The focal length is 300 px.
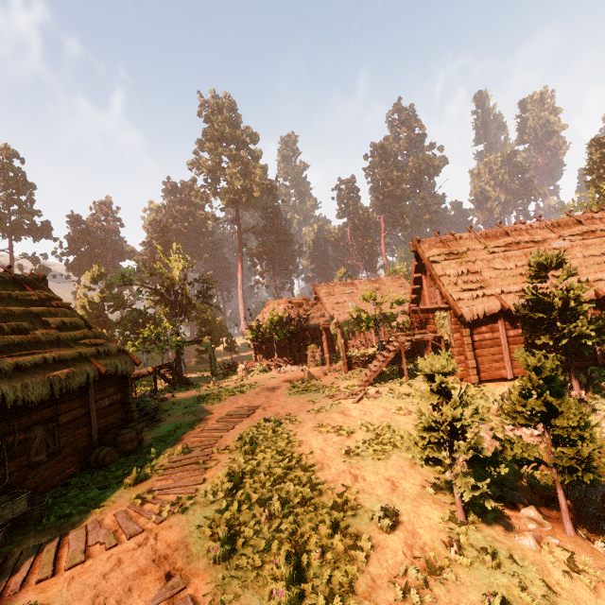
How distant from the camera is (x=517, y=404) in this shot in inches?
250

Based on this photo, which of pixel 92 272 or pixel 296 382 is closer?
pixel 296 382

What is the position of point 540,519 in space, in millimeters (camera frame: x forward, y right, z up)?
(6555, 5152, -4701)

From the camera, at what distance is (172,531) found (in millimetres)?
6773

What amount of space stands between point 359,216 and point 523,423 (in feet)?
242

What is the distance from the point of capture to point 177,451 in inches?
425

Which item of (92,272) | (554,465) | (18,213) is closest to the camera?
(554,465)

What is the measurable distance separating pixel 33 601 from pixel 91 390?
7153mm

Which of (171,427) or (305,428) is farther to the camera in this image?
(171,427)

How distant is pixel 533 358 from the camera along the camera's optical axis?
249 inches

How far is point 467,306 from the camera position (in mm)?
14328

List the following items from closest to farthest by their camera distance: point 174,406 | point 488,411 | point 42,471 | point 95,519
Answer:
1. point 95,519
2. point 42,471
3. point 488,411
4. point 174,406

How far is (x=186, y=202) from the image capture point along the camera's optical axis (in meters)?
70.2

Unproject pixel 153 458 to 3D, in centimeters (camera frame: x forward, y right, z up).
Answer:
(1076, -529, -553)

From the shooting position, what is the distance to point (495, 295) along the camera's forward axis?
47.5 feet

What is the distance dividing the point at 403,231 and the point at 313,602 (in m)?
74.6

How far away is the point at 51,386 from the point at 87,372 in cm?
112

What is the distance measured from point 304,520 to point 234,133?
229ft

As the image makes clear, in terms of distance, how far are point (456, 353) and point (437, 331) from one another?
10.6 ft

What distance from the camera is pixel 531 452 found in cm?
624

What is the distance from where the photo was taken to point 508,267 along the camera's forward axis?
51.8 ft

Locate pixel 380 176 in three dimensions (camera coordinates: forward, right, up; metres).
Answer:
(70.25, 18.11, 29.31)

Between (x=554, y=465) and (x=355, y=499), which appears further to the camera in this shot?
(x=355, y=499)
